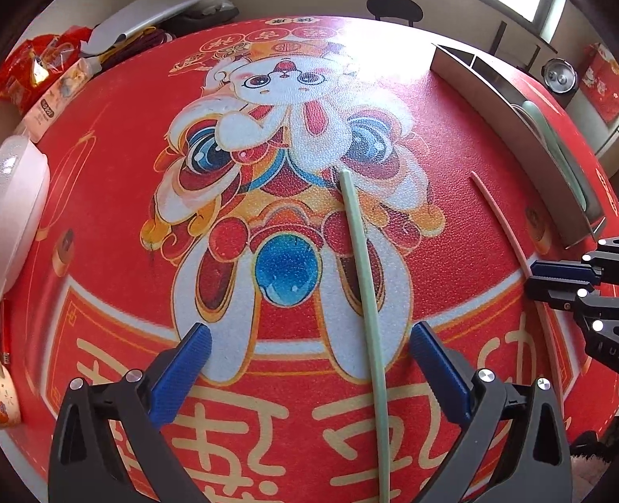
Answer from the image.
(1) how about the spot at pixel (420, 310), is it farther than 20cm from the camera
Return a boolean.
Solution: false
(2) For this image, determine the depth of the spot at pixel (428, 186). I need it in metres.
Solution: 0.147
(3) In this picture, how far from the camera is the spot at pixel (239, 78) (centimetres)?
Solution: 20.0
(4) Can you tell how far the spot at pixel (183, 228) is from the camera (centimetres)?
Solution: 13.6
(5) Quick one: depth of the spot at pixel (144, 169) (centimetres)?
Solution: 15.7
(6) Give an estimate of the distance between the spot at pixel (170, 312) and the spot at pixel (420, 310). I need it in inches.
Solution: 5.4
